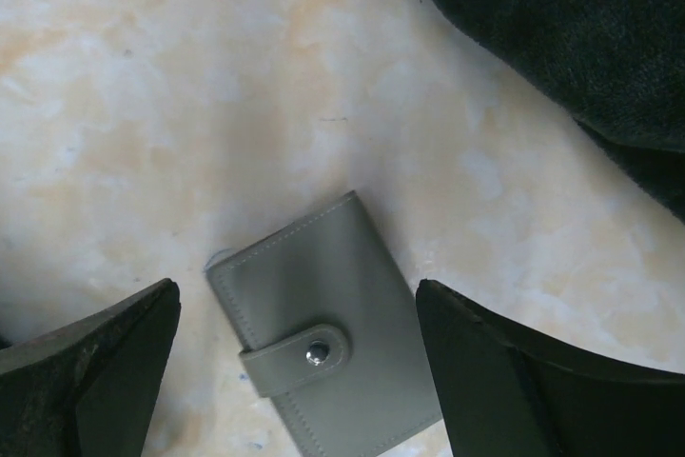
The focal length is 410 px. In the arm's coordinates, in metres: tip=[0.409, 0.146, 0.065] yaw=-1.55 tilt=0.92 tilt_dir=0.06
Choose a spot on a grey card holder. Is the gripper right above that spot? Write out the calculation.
Grey card holder: at (311, 289)
Spot straight below the gripper: (303, 282)
Error right in the image: about 0.003 m
Error up in the image: about -0.003 m
Image right, in the arm's axes = (cos(yaw), sin(yaw)) = (cos(-1.55), sin(-1.55)) = (0.021, -1.000)
Image up, in the arm's axes = (-sin(yaw), cos(yaw)) = (1.000, 0.021)
Move = error right * image right + error up * image up = 0.003 * (0.021, -1.000) + (-0.003) * (1.000, 0.021) = (-0.003, -0.003) m
Target = tip + move = (0.409, 0.146) + (-0.003, -0.003) = (0.406, 0.143) m
Distance to move = sqrt((-0.003)^2 + (-0.003)^2) = 0.004 m
Lined up (within 0.02 m)? 0.004 < 0.02, so yes
